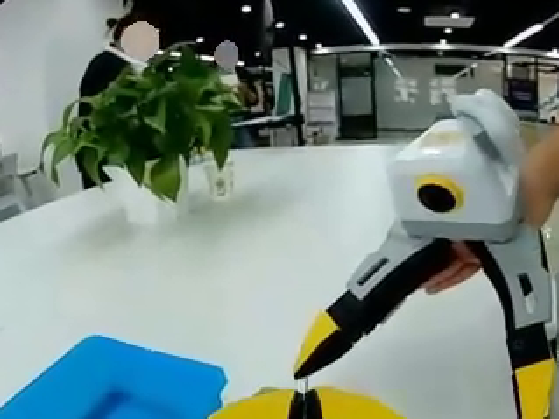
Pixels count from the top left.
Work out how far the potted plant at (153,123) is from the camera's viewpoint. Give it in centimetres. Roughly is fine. 54
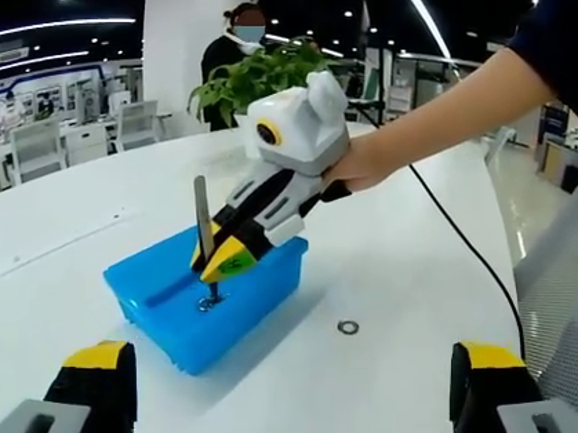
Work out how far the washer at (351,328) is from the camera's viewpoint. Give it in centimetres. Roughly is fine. 24
